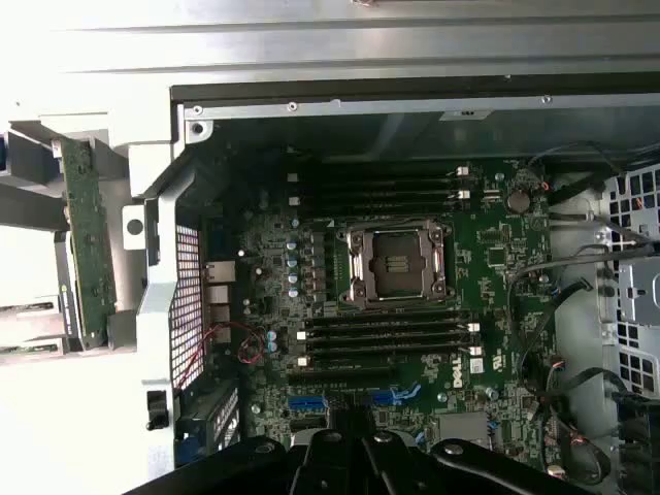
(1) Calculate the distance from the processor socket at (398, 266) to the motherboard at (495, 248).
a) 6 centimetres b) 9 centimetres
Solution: b
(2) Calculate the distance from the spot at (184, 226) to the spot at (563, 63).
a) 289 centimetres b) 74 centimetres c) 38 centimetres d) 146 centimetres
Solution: c
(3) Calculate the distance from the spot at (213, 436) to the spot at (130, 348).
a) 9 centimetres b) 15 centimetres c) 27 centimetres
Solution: b
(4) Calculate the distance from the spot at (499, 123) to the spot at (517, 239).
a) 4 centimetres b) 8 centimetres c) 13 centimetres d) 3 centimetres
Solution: c
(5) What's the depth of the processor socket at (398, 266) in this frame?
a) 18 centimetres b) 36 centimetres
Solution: b
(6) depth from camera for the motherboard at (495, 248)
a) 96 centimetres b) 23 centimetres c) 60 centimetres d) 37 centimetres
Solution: d
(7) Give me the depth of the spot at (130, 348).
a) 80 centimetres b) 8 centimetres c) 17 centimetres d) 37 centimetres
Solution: d
